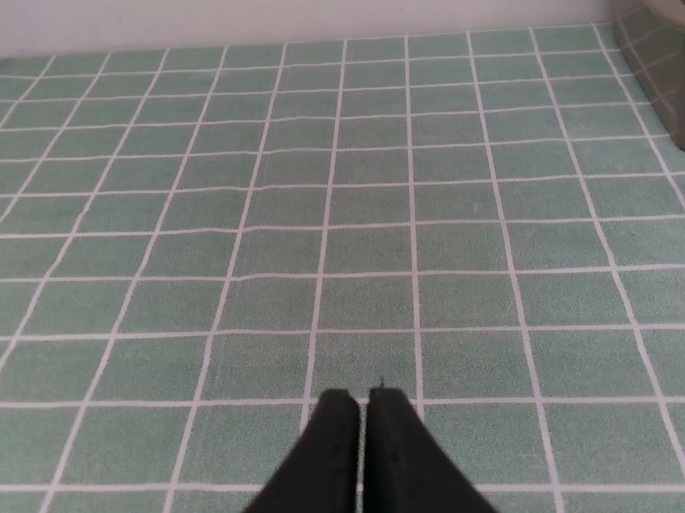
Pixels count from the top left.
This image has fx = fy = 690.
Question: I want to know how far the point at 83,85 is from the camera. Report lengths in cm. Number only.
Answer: 52.9

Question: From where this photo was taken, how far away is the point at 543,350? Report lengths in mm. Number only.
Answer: 299

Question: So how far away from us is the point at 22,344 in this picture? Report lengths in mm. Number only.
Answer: 327

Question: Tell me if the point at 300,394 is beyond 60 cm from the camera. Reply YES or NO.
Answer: NO

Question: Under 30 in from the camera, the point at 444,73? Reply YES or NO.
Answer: YES

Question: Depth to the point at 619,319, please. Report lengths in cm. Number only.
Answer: 30.9

